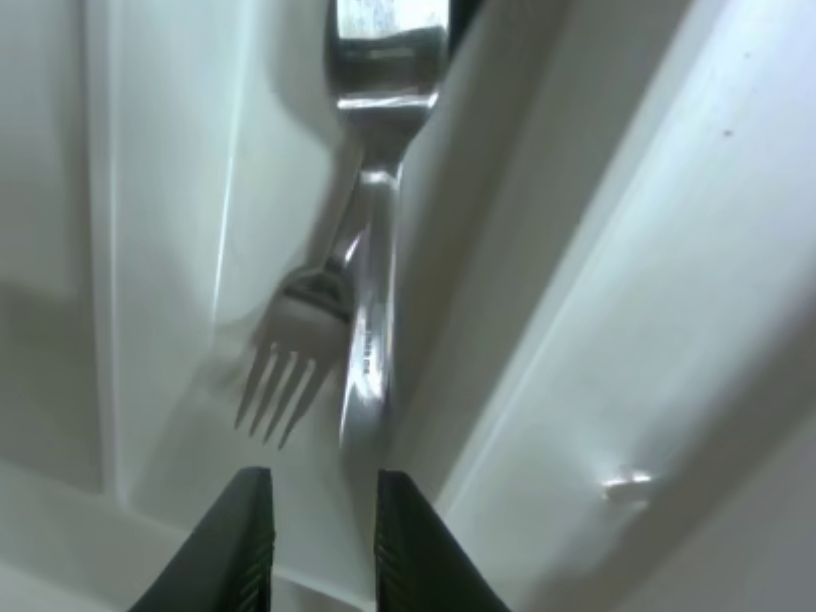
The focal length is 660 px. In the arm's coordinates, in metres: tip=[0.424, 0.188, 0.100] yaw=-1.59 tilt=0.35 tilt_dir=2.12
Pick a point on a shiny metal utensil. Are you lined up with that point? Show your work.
Shiny metal utensil: pixel (390, 1)
Where the gripper would land: (431, 177)
Gap right in the image ≈ -0.014 m
Gap up in the image ≈ 0.044 m
Image right, in the arm's axes = (cos(yaw), sin(yaw)) = (cos(-1.59), sin(-1.59)) = (-0.019, -1.000)
Image up, in the arm's axes = (-sin(yaw), cos(yaw)) = (1.000, -0.019)
Move = gap right * image right + gap up * image up = -0.014 * (-0.019, -1.000) + 0.044 * (1.000, -0.019) = (0.044, 0.013) m
Goal = tip + move = (0.424, 0.188) + (0.044, 0.013) = (0.468, 0.201) m
Length of the move = sqrt(0.044^2 + 0.013^2) = 0.046 m
Lined up (within 0.02 m)? 0.046 >= 0.02, so no
